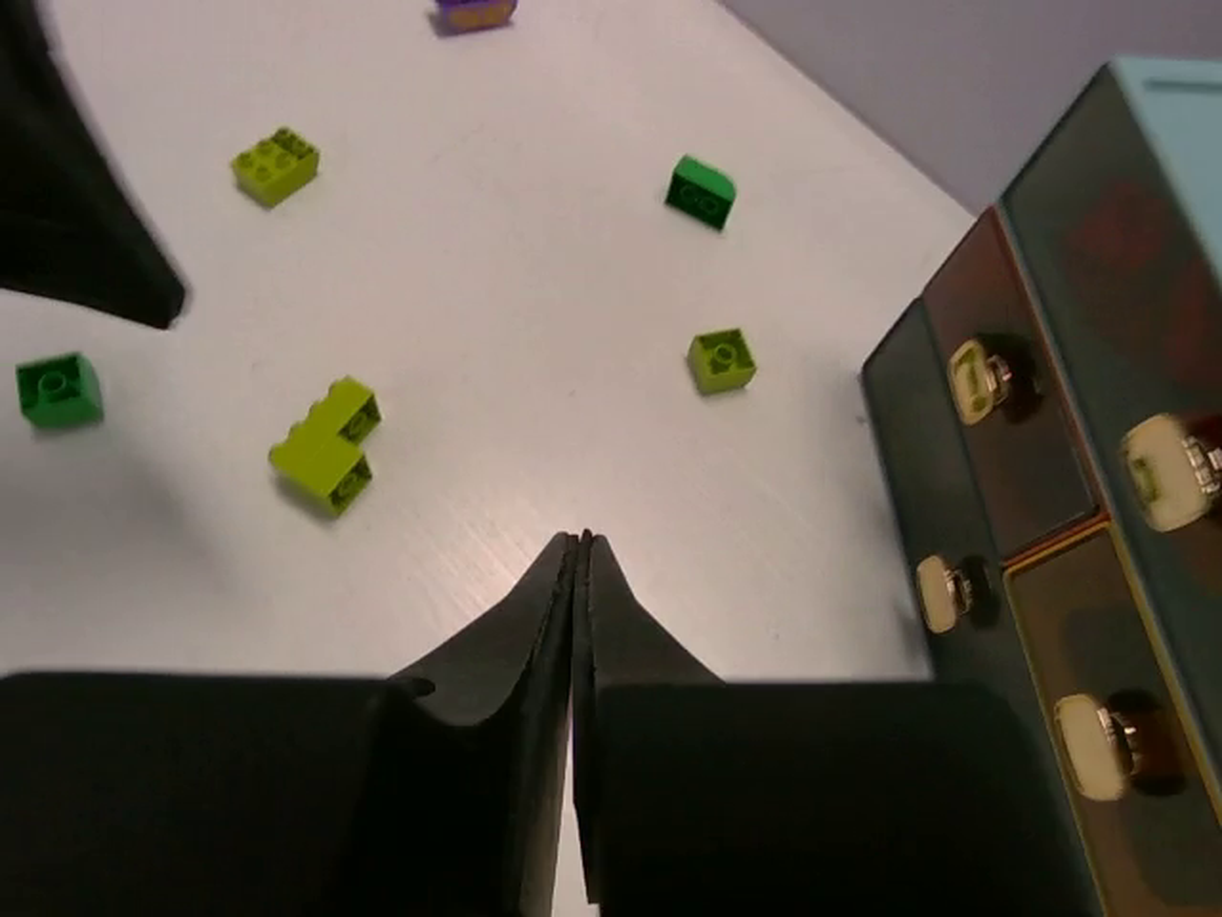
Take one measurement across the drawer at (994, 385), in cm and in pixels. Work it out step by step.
Physical size: about 4.7 cm
Opposite edges: (956, 398), (1049, 369)
Size in pixels = sqrt((1049 - 956)^2 + (398 - 369)^2) = 97 px
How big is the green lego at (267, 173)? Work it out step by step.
Physical size: about 5.1 cm
Opposite edges: (244, 189), (309, 145)
Size in pixels = sqrt((309 - 244)^2 + (189 - 145)^2) = 78 px
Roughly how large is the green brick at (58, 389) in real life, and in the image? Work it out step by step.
Physical size: about 3.8 cm
Opposite edges: (52, 357), (66, 427)
Size in pixels = sqrt((66 - 52)^2 + (427 - 357)^2) = 71 px
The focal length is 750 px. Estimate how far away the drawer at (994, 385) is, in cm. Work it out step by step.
Depth = focal length * physical size / size in pixels = 750 * 4.7 / 97 = 36.3 cm
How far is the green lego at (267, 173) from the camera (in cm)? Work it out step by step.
Depth = focal length * physical size / size in pixels = 750 * 5.1 / 78 = 49.0 cm
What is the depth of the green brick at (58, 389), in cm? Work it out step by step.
Depth = focal length * physical size / size in pixels = 750 * 3.8 / 71 = 40.1 cm
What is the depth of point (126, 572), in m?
0.384
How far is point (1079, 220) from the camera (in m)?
0.307
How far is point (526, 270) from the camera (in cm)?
49.9
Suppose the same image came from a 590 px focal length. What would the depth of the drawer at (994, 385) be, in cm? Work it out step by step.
Depth = focal length * physical size / size in pixels = 590 * 4.7 / 97 = 28.6 cm
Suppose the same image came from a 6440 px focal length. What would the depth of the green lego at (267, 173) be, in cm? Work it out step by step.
Depth = focal length * physical size / size in pixels = 6440 * 5.1 / 78 = 421.1 cm
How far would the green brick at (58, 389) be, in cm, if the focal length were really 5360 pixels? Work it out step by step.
Depth = focal length * physical size / size in pixels = 5360 * 3.8 / 71 = 286.9 cm
